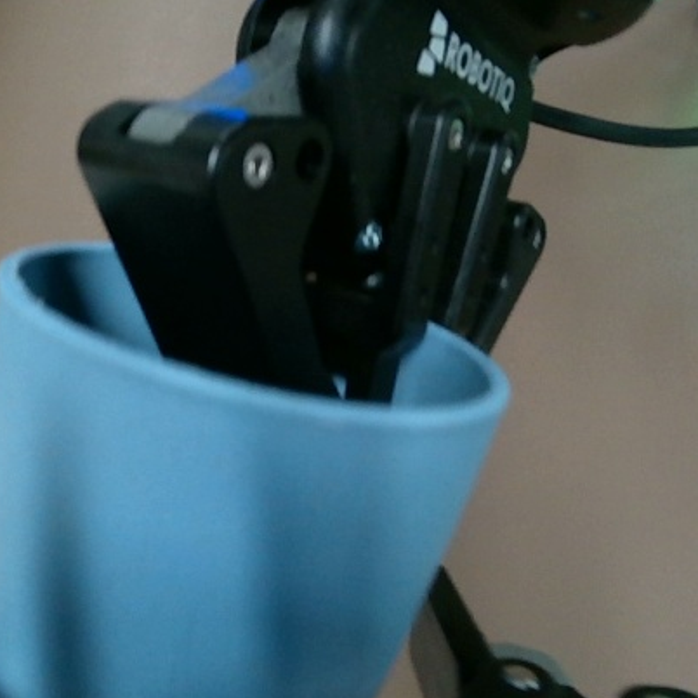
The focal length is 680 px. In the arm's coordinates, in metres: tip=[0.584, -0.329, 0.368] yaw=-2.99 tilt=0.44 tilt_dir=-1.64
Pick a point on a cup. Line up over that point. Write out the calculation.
Cup: pixel (223, 525)
Where the gripper would land: (220, 578)
Error right in the image ≈ -0.003 m
Error up in the image ≈ 0.008 m
Image right, in the arm's axes = (cos(yaw), sin(yaw)) = (cos(-2.99), sin(-2.99)) = (-0.989, -0.151)
Image up, in the arm's axes = (-sin(yaw), cos(yaw)) = (0.151, -0.989)
Move = error right · image right + error up · image up = -0.003 · (-0.989, -0.151) + 0.008 · (0.151, -0.989) = (0.004, -0.007) m
New position = tip + move = (0.584, -0.329) + (0.004, -0.007) = (0.588, -0.336) m
Distance to move = √(0.004² + (-0.007)²) = 0.008 m
Already lined up (within 0.02 m)? 0.008 < 0.02, so yes
